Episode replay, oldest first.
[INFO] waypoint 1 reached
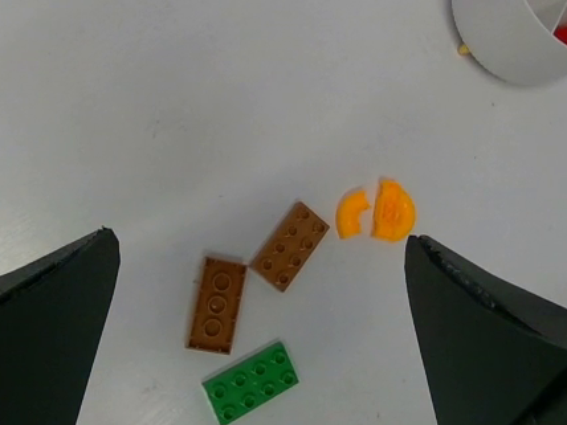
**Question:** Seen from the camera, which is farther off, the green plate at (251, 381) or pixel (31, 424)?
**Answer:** the green plate at (251, 381)

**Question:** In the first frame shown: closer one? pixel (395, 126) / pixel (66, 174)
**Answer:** pixel (66, 174)

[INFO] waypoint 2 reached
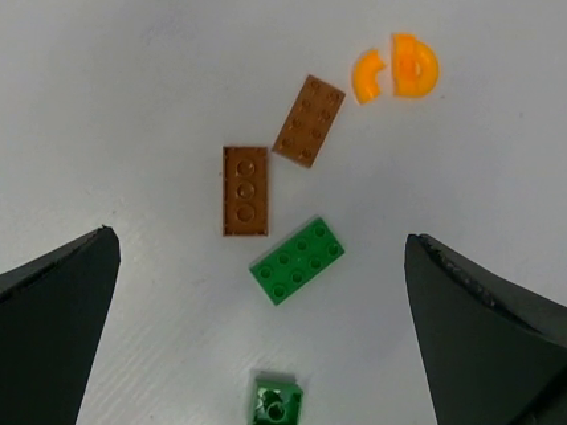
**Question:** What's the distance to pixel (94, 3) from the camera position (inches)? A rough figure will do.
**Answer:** about 14 inches

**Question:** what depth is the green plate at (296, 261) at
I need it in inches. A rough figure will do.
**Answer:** about 15 inches

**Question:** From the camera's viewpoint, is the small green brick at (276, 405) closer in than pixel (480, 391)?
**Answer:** no

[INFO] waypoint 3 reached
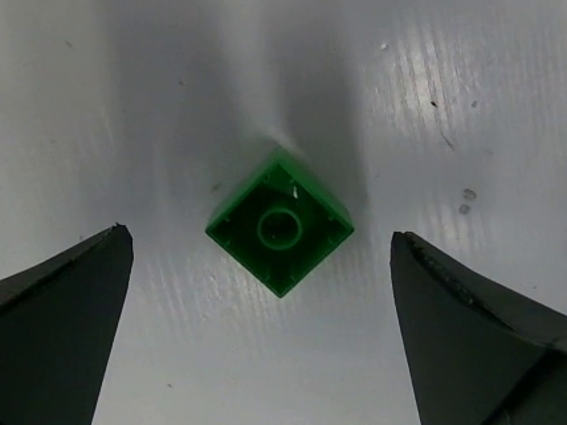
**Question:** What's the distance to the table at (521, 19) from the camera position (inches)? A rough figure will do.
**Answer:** about 6 inches

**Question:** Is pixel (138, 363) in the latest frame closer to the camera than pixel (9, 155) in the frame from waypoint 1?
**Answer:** yes

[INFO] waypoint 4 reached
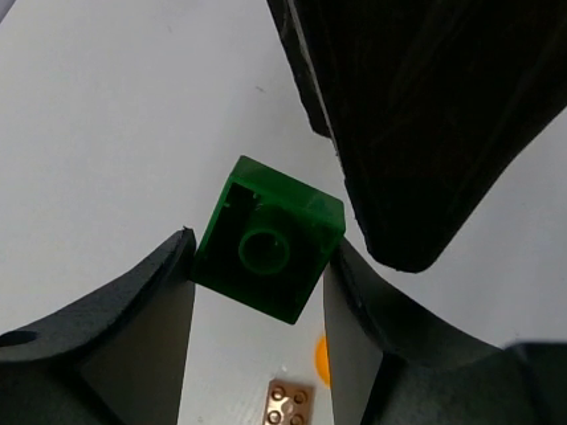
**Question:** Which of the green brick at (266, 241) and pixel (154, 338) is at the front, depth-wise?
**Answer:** pixel (154, 338)

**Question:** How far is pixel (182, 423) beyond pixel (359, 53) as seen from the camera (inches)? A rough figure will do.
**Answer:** about 12 inches

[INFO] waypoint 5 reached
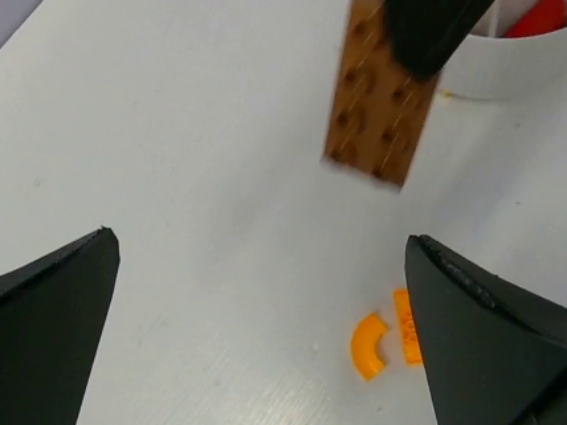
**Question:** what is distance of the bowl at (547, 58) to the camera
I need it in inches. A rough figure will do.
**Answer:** about 12 inches

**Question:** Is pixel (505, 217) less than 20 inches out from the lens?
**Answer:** yes

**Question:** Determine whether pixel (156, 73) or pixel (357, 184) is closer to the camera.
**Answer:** pixel (357, 184)

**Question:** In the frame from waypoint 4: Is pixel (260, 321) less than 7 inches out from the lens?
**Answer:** no

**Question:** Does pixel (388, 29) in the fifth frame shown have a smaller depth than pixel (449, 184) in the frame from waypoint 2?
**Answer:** yes

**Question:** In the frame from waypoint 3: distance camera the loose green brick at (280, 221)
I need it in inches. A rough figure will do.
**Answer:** about 6 inches

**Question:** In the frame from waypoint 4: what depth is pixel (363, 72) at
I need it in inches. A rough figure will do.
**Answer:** about 3 inches

